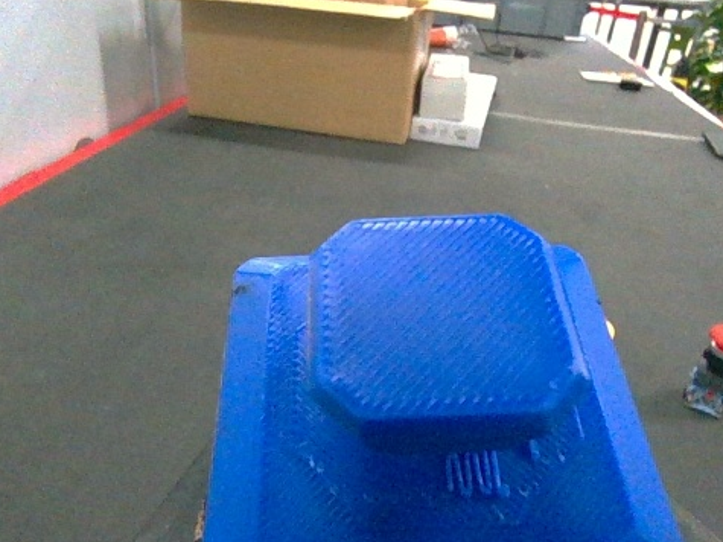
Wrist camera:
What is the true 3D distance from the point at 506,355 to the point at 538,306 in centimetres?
Close to 0.8 cm.
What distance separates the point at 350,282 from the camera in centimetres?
Close to 7.0 cm.
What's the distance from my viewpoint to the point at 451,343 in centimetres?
6.4 cm or so.
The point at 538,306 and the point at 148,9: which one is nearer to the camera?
The point at 538,306, I think.
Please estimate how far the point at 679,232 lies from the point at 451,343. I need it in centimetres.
approx 101.5 cm
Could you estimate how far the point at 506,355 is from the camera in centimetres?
Roughly 6.3 cm from the viewpoint.
